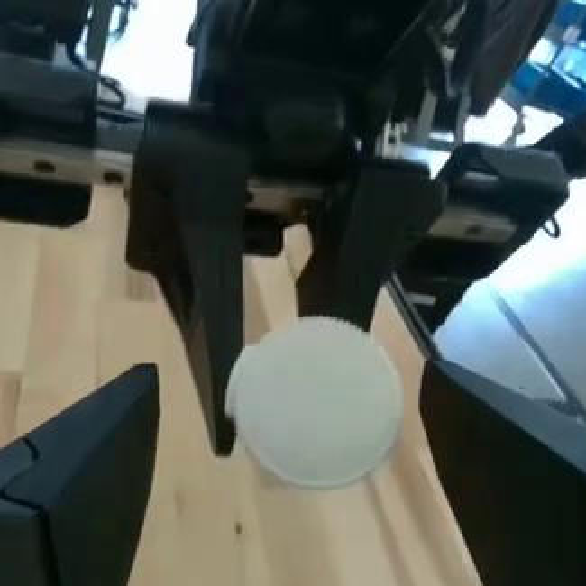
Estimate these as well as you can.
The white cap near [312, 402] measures 2.5 cm across.
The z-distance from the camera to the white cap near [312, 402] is 8.6 cm.
